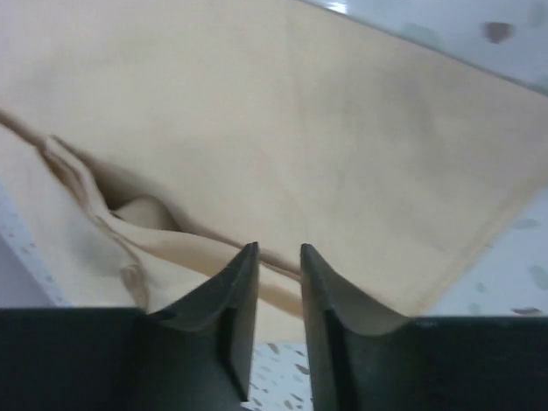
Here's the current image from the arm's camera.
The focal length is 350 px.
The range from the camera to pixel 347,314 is 7.4 centimetres.
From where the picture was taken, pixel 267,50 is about 20.2 centimetres away.
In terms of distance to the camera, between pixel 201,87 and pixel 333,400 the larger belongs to pixel 201,87.
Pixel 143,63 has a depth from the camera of 25.5 centimetres.
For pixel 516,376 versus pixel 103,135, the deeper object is pixel 103,135.
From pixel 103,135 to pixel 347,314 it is 32.2 centimetres.
